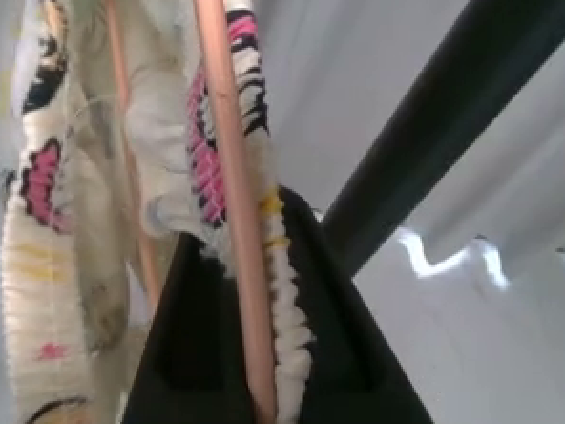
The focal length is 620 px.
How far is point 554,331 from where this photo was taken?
1438 mm

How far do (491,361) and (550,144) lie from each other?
48.7 centimetres

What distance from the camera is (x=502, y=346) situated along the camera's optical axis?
4.507 ft

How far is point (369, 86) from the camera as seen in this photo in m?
1.024

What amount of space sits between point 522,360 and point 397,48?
0.768 metres

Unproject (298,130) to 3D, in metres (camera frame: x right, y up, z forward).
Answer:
(0.024, 0.145, 1.117)

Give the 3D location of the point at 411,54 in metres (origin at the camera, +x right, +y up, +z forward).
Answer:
(0.187, 0.235, 0.957)

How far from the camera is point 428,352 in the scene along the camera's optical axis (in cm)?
131.0

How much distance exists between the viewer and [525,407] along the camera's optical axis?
131.2cm

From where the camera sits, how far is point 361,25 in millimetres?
893

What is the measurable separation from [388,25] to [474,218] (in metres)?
0.547

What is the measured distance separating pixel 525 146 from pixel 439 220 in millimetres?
276

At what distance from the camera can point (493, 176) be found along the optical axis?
3.960ft

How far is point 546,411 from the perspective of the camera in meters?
1.322

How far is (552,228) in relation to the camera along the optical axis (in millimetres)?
1353

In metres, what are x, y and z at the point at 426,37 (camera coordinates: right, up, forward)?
(0.204, 0.253, 0.931)
